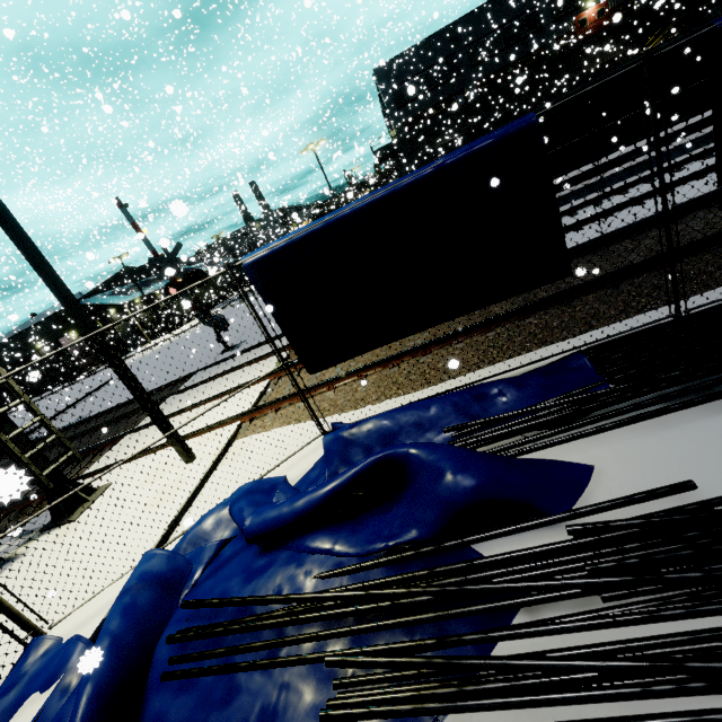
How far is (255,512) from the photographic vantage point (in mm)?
4398

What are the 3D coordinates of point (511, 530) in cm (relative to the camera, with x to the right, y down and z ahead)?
(132, 149, 316)

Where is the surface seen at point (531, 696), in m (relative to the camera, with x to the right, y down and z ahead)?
(1.03, 2.03, 2.18)

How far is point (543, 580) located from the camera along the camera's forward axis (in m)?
2.63

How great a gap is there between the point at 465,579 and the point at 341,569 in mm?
1256

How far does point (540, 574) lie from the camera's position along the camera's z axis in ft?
9.02

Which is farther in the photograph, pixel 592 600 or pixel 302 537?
pixel 302 537

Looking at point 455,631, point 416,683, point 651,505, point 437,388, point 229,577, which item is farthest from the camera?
point 437,388

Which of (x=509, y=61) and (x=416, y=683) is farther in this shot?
(x=509, y=61)

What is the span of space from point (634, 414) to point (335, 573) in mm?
3527

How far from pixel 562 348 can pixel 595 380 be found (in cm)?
126

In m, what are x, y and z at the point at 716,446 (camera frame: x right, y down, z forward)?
(3.13, 0.75, 3.17)

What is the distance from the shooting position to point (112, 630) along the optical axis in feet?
12.0

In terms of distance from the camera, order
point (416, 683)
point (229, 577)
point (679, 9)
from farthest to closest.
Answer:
point (679, 9)
point (229, 577)
point (416, 683)

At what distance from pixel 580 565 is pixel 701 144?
19.8m

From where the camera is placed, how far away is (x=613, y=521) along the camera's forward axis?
9.14 ft

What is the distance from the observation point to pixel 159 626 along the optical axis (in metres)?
3.88

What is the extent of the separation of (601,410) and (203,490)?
630 cm

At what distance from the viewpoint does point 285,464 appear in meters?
6.04

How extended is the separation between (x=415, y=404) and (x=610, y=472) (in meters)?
2.39

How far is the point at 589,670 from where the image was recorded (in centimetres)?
217

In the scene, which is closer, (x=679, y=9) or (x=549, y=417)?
(x=549, y=417)

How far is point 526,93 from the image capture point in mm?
37375
